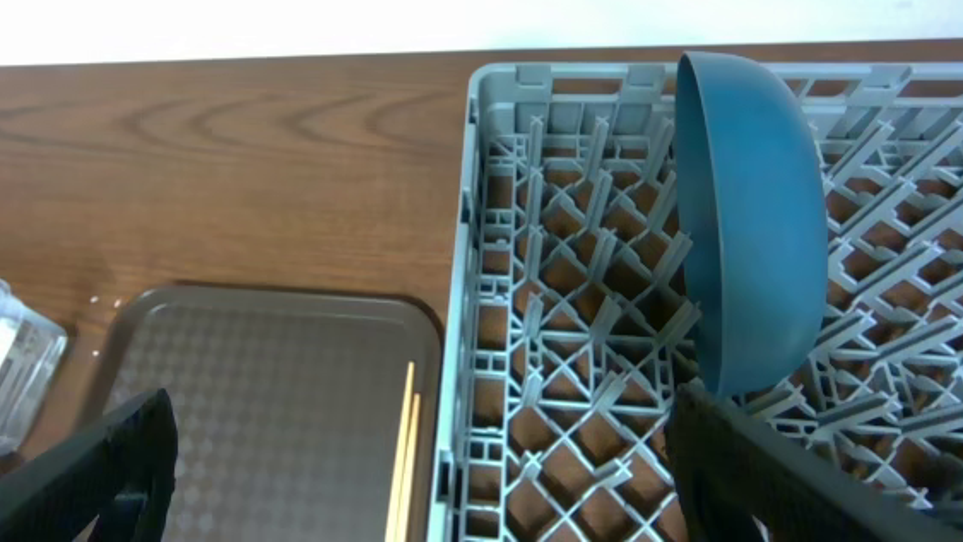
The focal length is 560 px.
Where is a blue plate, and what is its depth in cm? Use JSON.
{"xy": [751, 206], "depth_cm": 23.7}
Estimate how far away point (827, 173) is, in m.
0.497
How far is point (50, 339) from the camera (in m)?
0.483
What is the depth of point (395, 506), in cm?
40.6
